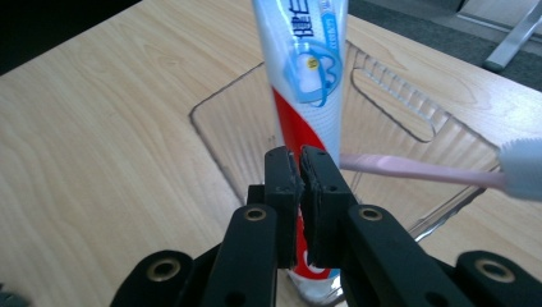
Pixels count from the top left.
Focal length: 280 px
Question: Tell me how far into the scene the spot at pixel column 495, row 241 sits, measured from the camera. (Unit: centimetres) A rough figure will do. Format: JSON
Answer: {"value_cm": 19}

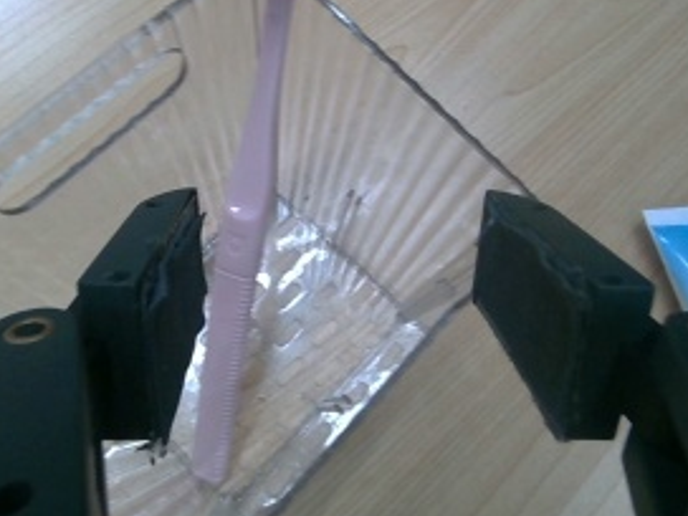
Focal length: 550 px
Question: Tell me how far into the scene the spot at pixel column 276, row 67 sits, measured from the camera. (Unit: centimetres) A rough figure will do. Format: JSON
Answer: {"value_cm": 13}

